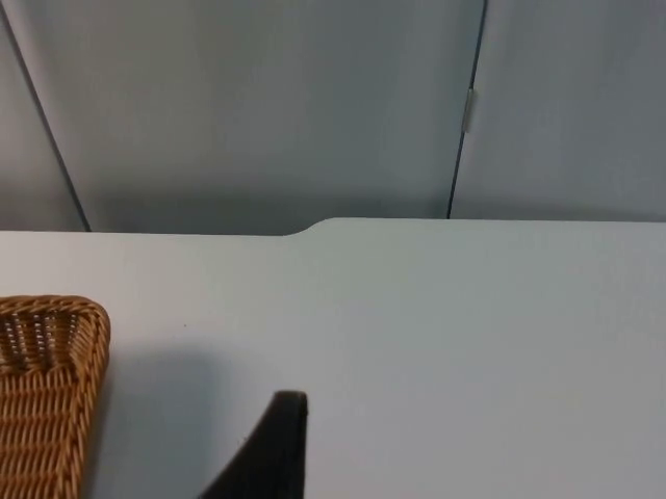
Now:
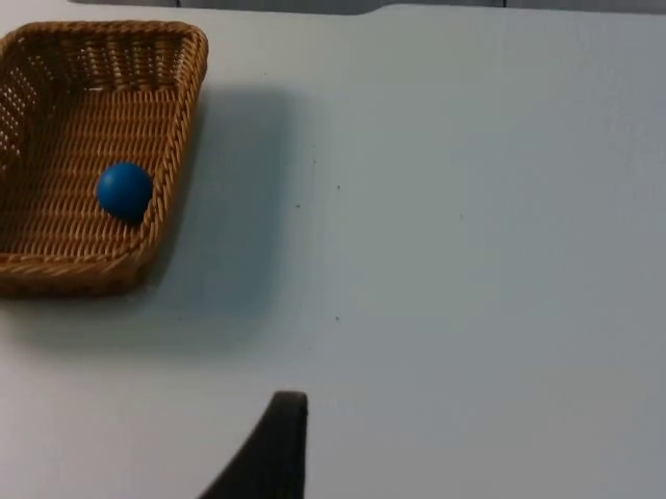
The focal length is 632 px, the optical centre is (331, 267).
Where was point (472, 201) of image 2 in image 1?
out of view
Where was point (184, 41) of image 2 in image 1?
[81, 320]
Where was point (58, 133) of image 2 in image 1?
out of view
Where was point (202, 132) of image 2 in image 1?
[106, 425]
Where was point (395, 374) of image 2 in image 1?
out of view
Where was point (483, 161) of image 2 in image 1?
[447, 453]
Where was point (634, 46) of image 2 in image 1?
[593, 269]
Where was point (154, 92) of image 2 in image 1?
[45, 373]
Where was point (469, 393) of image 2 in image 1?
out of view
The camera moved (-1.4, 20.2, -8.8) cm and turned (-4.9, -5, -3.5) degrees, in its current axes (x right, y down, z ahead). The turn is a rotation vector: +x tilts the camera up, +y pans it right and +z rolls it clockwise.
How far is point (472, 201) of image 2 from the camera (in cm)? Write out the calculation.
Match in image 1: out of view, so can't triangulate
Depth by eye ≈ 54.3 cm
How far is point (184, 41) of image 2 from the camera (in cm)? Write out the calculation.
Match in image 1: (81, 320)
Lens distortion: small
Corrected for the turn = (81, 320) rotated by (4.9, 5, 3.5) degrees = (142, 252)
Disparity in y = 252 − 41 = 211 px
Pixels from centre = 252 − 267 = -15 px
Depth = (focal length × move down − pixels from centre × move ahead) / disparity = (632 × 20.2 − (-15) × (-8.8)) / 211 = (12766.4 − 132) / 211 = 12634.4 / 211 = 59.9 cm
